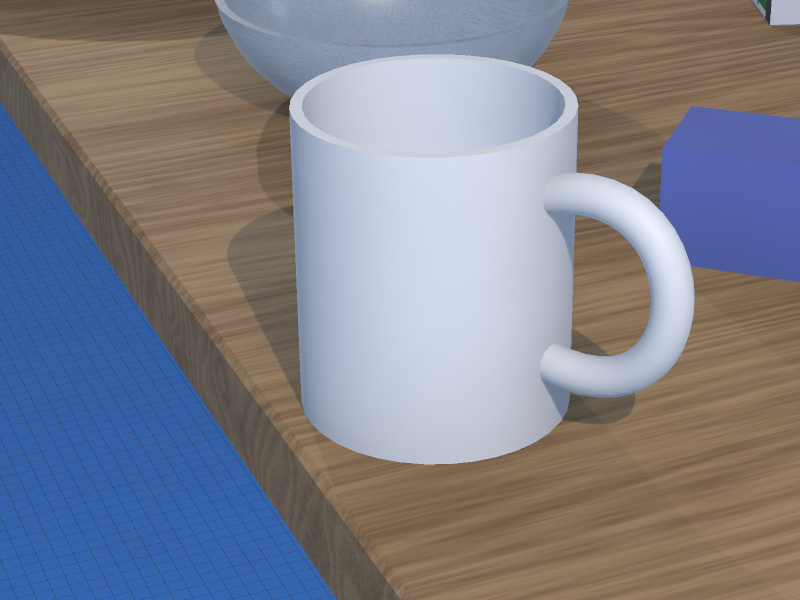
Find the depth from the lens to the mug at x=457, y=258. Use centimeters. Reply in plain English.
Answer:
The z-distance from the camera to the mug at x=457, y=258 is 44.2 cm.
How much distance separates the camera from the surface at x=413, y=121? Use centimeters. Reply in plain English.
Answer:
The surface at x=413, y=121 is at a depth of 49.7 cm.
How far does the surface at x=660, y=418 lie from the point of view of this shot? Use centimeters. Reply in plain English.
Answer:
Looking through the camera, the surface at x=660, y=418 is about 48.5 cm away.
